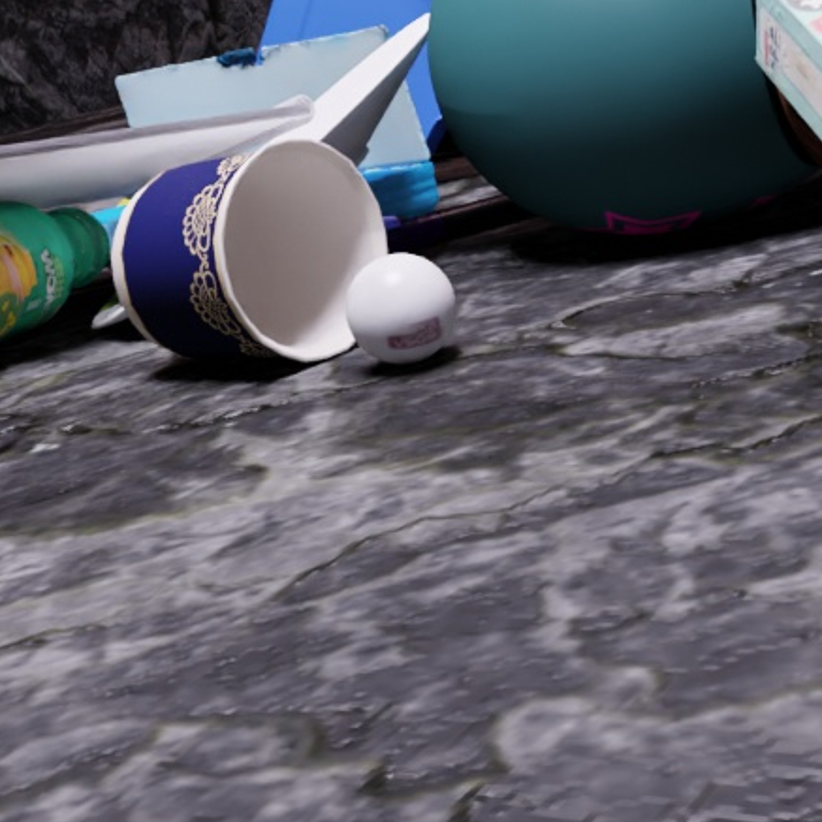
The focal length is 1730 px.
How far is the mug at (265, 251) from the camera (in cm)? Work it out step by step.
Edges: (110, 250), (387, 250)
Real size ≈ 11.3 cm
Apparent size = 387 - 110 = 277 px
Depth = focal length · real size / apparent size = 1730 · 11.3 / 277 = 70.6 cm
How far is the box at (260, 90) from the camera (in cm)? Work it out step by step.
Edges: (116, 88), (387, 40)
Real size ≈ 16.5 cm
Apparent size = √((387 - 116)² + (88 - 40)²) = 275 px
Depth = focal length · real size / apparent size = 1730 · 16.5 / 275 = 103.8 cm
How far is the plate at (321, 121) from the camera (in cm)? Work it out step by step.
Edges: (93, 329), (427, 18)
Real size ≈ 22.8 cm
Apparent size = √((427 - 93)² + (329 - 18)²) = 456 px
Depth = focal length · real size / apparent size = 1730 · 22.8 / 456 = 86.5 cm
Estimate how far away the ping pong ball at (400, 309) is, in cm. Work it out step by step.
Edges: (400, 252), (400, 365)
Real size ≈ 4.1 cm
Apparent size = 365 - 252 = 113 px
Depth = focal length · real size / apparent size = 1730 · 4.1 / 113 = 62.8 cm
